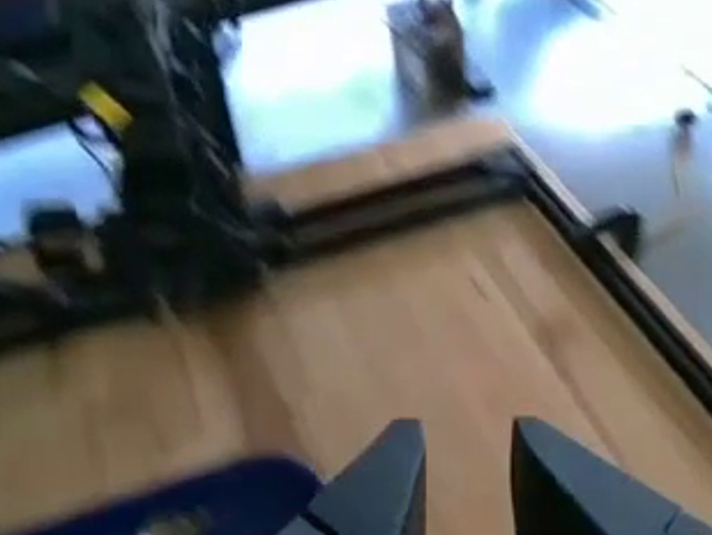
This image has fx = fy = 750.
Looking at this photo, what's the depth of the surface at (538, 100)? Use a full sentence.
The depth at the surface at (538, 100) is 2640 millimeters.
Which is more close to camera, the surface at (450, 72) or the surface at (342, 358)? Use a full sentence.
The surface at (450, 72) and the surface at (342, 358) differ in depth, and the closer of them is the surface at (342, 358).
From the camera's point of view, which is nearer: the surface at (687, 54) or the surface at (570, 294)? Use a full sentence.
Of the surface at (687, 54) and the surface at (570, 294), nearest the camera position is the surface at (570, 294).
Assess if the surface at (116, 116) is at a larger distance from the camera than the surface at (270, 409).
No.
Please give distance of the surface at (570, 294) from the surface at (687, 54). Use a full sentence.
In the real scene, the surface at (570, 294) and the surface at (687, 54) are separated by 2422 millimeters, point to point.
